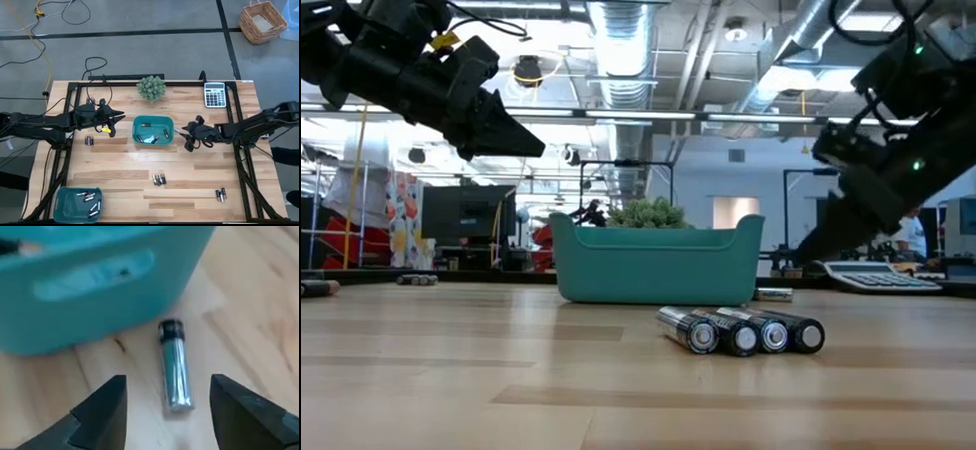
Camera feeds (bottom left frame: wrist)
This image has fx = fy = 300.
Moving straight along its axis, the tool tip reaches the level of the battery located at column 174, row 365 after 4 centimeters.
